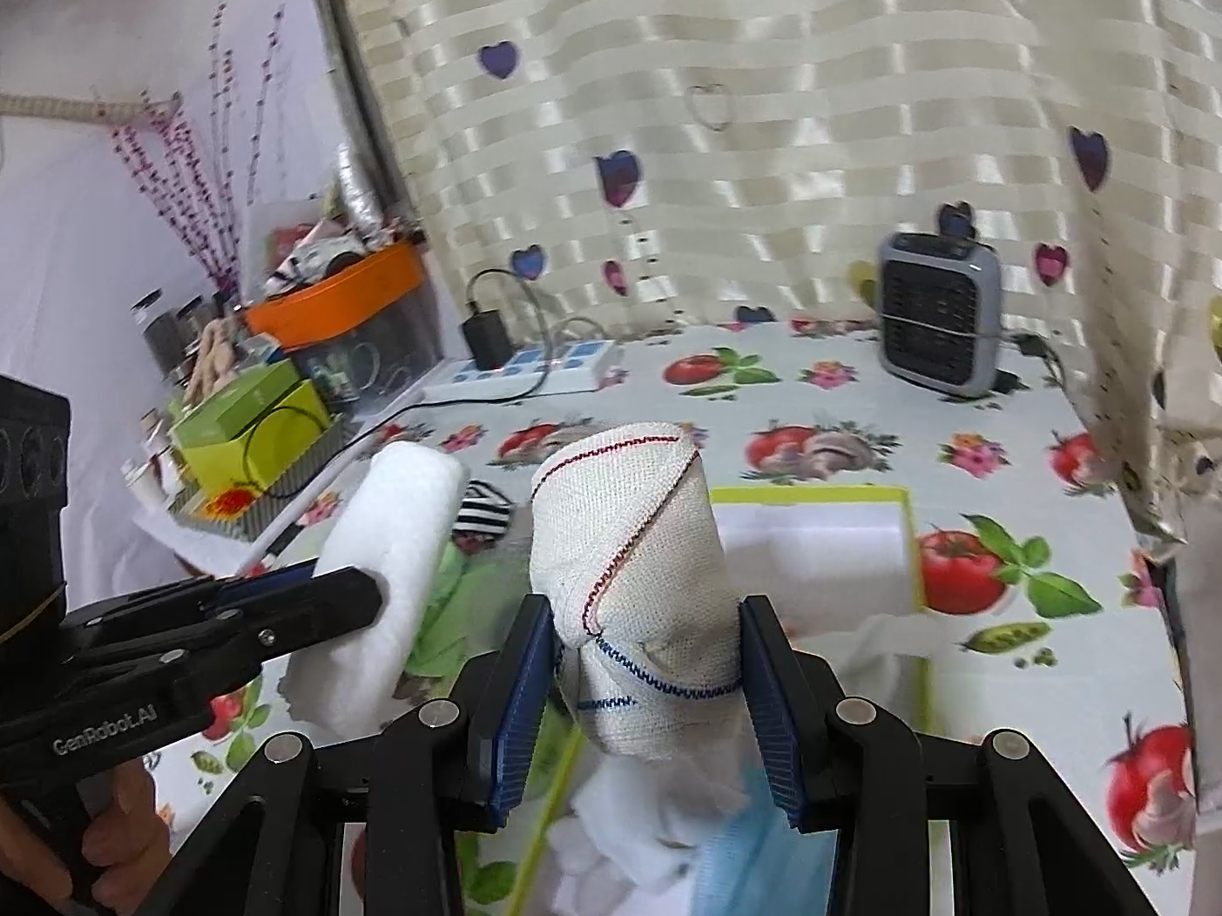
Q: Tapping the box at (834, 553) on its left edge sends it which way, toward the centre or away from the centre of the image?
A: away from the centre
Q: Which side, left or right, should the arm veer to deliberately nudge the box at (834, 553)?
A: right
